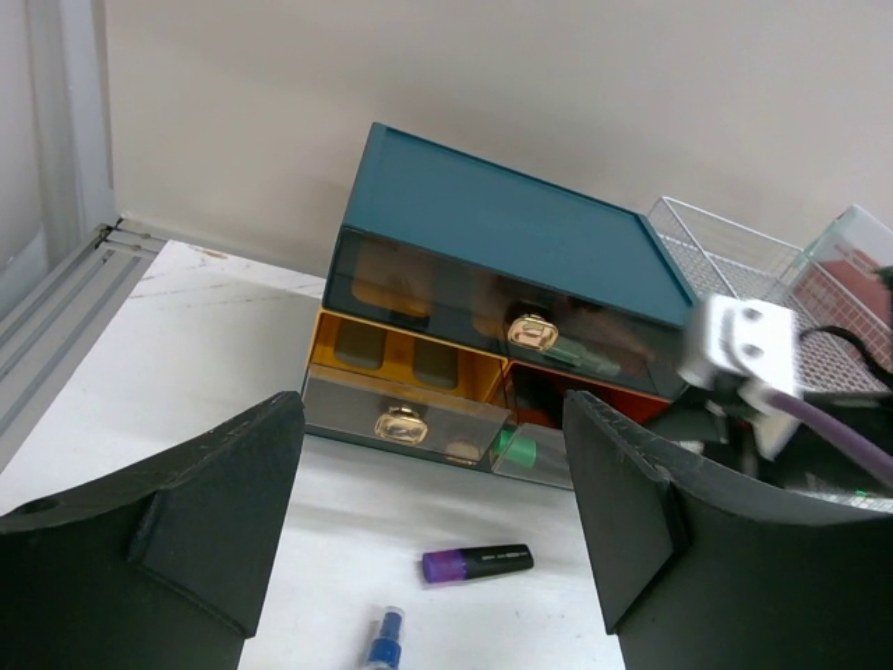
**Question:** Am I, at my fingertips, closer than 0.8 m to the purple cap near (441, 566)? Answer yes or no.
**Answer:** yes

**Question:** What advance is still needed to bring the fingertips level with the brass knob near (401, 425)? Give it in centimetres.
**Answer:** 13.0 cm

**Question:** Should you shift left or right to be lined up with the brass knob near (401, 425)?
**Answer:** left

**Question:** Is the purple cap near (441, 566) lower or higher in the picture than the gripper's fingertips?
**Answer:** lower

